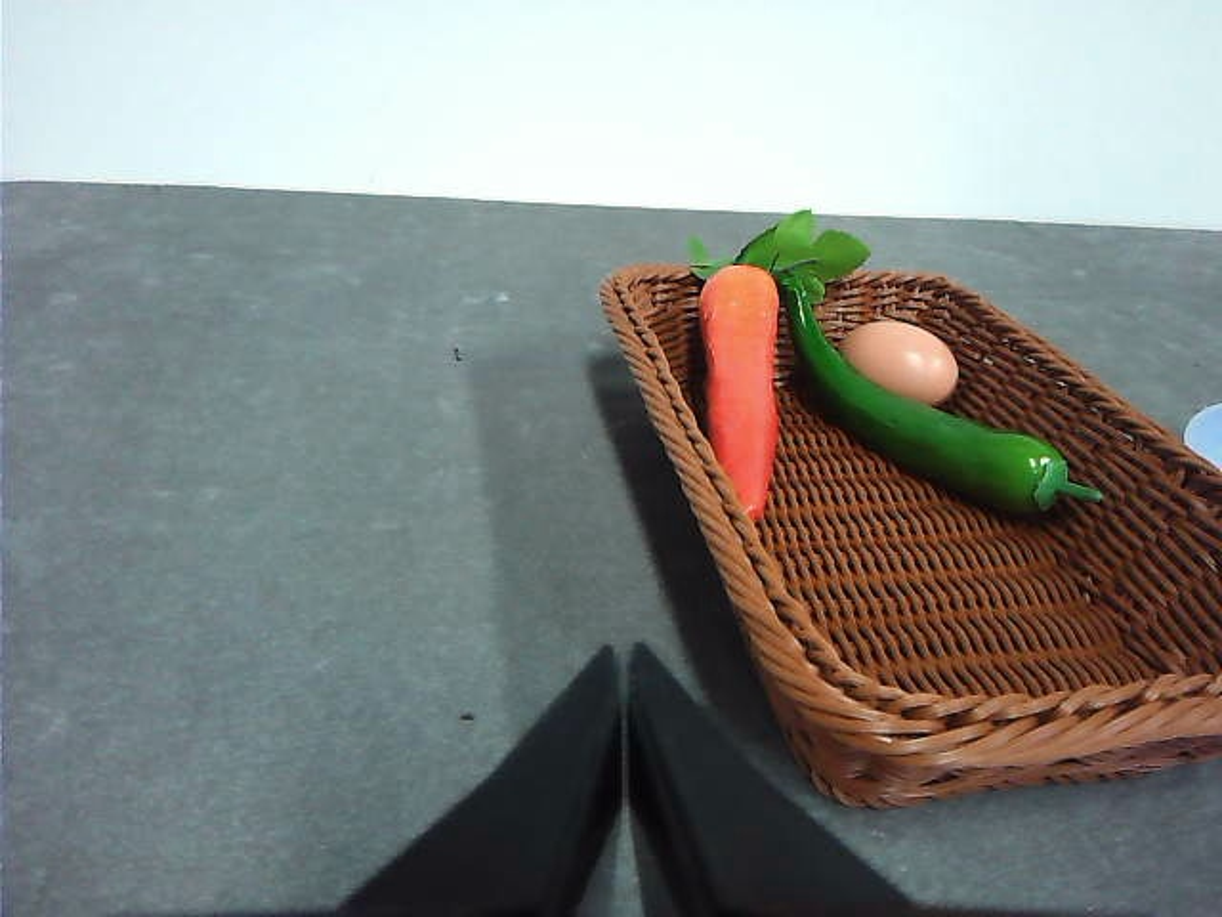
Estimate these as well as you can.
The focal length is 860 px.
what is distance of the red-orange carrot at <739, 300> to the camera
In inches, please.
Around 15.4 in.

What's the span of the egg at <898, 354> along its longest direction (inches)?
It comes to about 2.3 in.

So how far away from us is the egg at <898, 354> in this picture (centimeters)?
Somewhere near 41.6 cm.

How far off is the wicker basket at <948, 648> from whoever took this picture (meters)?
0.299 m or so.

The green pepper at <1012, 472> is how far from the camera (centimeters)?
It's 34.6 cm away.

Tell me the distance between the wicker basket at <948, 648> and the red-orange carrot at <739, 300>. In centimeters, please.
It's about 17.5 cm.

